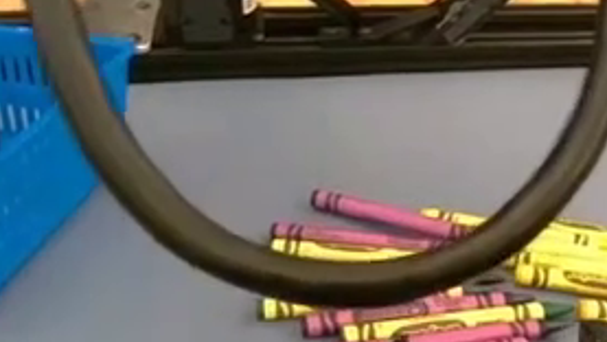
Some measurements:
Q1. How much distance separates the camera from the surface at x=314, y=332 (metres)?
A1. Close to 0.258m.

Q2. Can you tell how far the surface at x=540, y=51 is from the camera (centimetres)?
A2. Its depth is about 44.5cm.

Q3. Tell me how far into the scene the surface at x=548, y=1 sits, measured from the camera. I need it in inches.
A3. Estimated at 21.4in.

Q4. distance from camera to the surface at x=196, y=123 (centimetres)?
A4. 39.5cm, roughly.

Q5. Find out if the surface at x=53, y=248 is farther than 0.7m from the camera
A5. no

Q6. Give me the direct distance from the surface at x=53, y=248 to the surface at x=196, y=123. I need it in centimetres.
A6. The distance is about 11.3cm.

